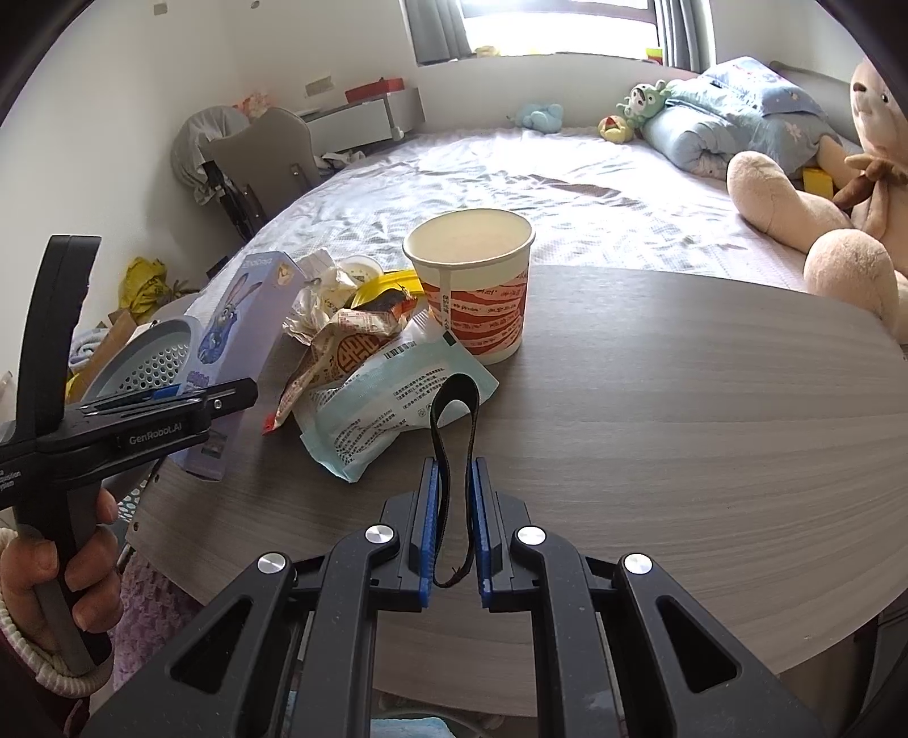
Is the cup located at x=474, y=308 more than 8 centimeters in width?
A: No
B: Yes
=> A: No
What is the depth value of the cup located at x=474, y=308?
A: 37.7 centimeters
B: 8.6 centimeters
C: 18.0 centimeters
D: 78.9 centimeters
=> C: 18.0 centimeters
